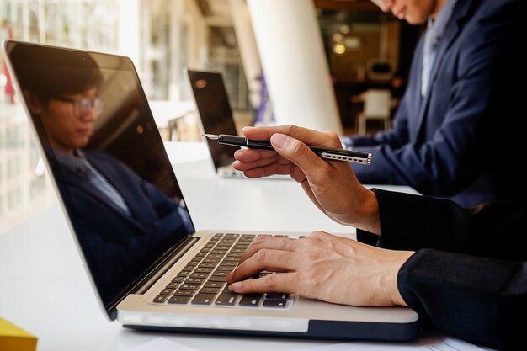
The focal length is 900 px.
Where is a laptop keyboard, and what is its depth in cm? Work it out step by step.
Position in the image: (212, 279)
Endpoints: (173, 279), (293, 294)
Span in pixels = √((293 - 173)² + (294 - 279)²) = 121 px
Actual span ≈ 9.7 cm
Distance = focal length × actual span / span in pixels = 900 × 9.7 / 121 = 72.1 cm
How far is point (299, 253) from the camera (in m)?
0.733
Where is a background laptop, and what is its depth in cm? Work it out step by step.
Position in the image: (216, 119)
Endpoints: (199, 70), (238, 177)
Span in pixels = √((238 - 199)² + (177 - 70)²) = 114 px
Actual span ≈ 20.2 cm
Distance = focal length × actual span / span in pixels = 900 × 20.2 / 114 = 159.5 cm
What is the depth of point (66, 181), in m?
0.666
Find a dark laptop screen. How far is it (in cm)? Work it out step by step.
Position in the image: (103, 160)
Endpoints: (58, 49), (146, 271)
Span in pixels = √((146 - 58)² + (271 - 49)²) = 239 px
Actual span ≈ 19.6 cm
Distance = focal length × actual span / span in pixels = 900 × 19.6 / 239 = 73.8 cm
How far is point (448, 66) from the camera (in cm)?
153.7
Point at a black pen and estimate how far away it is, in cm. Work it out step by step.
Position in the image: (315, 149)
Endpoints: (204, 134), (370, 159)
Span in pixels = √((370 - 204)² + (159 - 134)²) = 168 px
Actual span ≈ 15.2 cm
Distance = focal length × actual span / span in pixels = 900 × 15.2 / 168 = 81.4 cm
